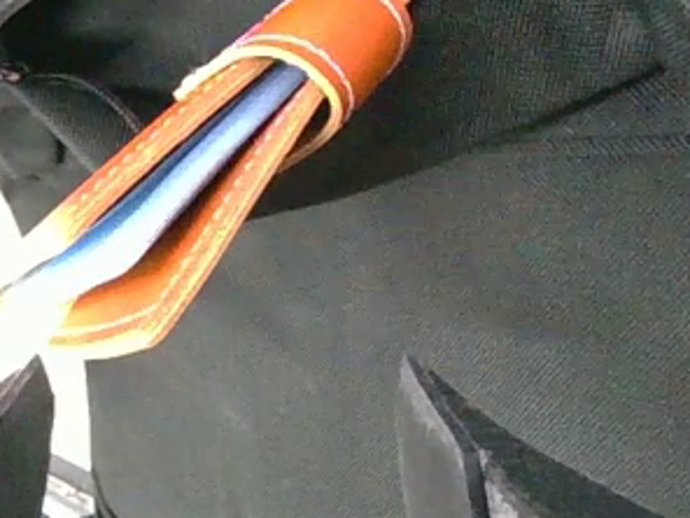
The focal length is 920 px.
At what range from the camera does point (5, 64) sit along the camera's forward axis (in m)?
0.228

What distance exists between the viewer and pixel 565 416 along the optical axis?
20.0cm

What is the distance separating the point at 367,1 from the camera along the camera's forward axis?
142 mm

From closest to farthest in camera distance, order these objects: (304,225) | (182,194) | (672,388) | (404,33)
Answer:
(182,194), (404,33), (672,388), (304,225)

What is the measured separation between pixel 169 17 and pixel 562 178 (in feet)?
0.332

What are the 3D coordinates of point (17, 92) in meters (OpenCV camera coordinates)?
(-0.084, -0.043, 0.228)

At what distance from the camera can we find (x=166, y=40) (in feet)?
0.731

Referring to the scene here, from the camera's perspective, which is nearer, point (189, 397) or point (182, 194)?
point (182, 194)

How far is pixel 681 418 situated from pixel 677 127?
0.184ft

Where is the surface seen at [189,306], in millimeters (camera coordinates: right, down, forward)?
(-49, 15, 282)

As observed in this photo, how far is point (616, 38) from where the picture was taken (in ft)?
0.504

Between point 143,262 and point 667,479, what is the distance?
0.386ft

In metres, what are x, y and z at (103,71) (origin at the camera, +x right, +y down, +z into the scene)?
(-0.063, -0.049, 0.234)

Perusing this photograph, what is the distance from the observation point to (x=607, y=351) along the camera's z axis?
0.621ft

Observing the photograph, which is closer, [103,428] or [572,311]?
[572,311]

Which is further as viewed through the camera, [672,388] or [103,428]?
[103,428]

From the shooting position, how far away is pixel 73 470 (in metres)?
0.489

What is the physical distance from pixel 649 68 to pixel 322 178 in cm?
7.9

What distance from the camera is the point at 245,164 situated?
126 mm

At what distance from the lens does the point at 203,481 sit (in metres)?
0.294

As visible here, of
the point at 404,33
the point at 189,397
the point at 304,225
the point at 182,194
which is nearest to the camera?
the point at 182,194

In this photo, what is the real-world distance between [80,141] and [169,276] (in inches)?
4.48

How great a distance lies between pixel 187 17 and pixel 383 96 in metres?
0.063
